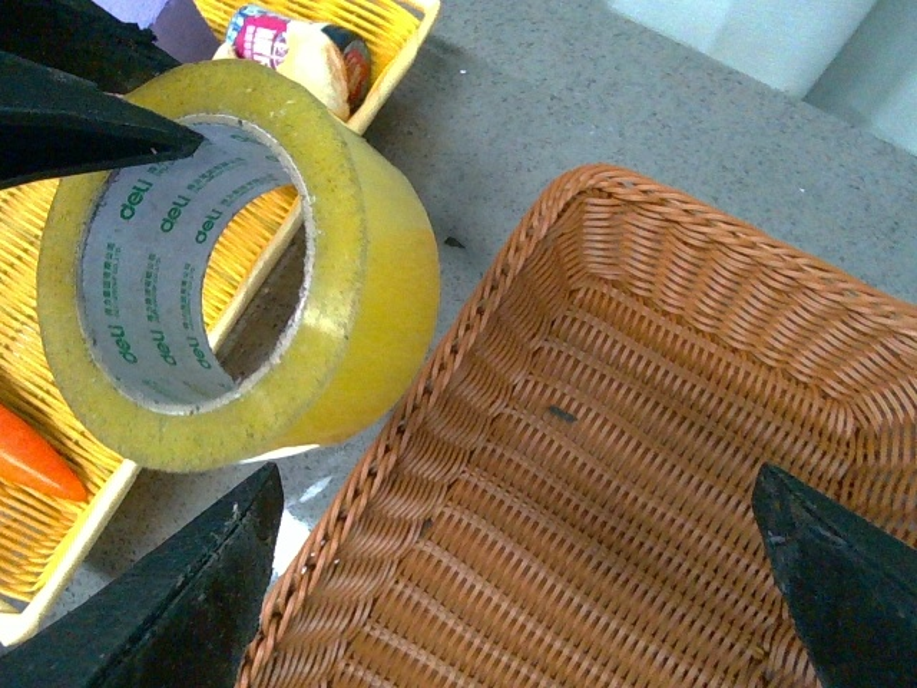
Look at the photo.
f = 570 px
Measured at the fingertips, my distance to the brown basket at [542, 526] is 8.2 inches.
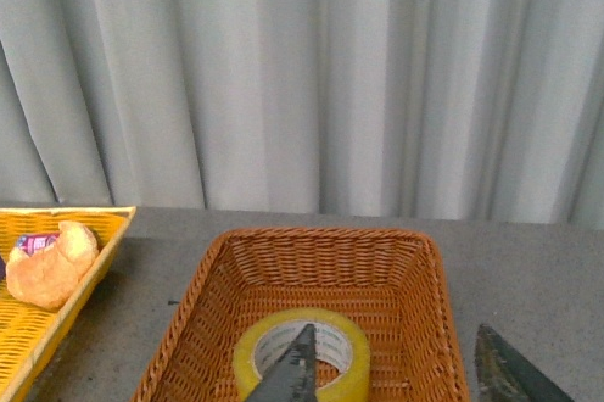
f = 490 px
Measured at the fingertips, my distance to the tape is 12.6 inches.
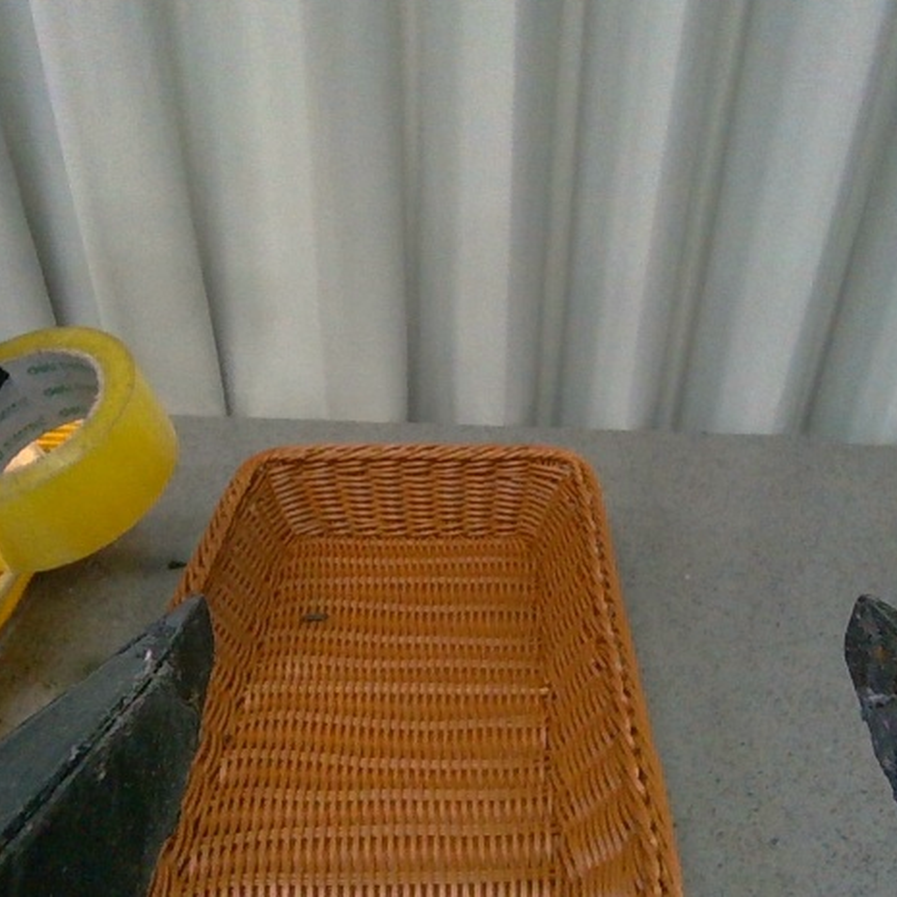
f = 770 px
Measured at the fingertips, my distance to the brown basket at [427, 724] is 13.2 inches.
